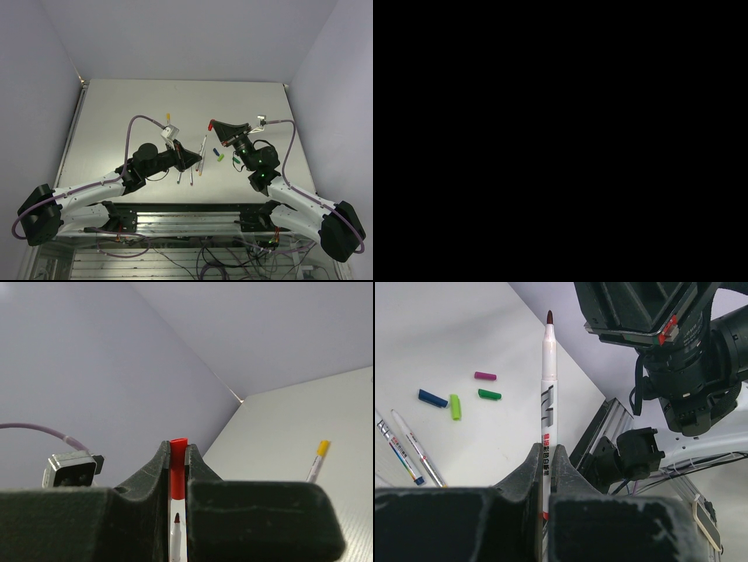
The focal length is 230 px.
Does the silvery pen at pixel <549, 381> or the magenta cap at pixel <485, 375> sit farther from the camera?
The magenta cap
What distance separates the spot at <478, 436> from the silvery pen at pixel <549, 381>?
Roughly 27.7 cm
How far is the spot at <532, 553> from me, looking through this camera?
Roughly 7.3 cm
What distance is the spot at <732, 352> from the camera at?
Roughly 20.0 cm
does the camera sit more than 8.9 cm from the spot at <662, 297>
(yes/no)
Yes
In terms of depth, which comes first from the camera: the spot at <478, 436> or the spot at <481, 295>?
The spot at <478, 436>
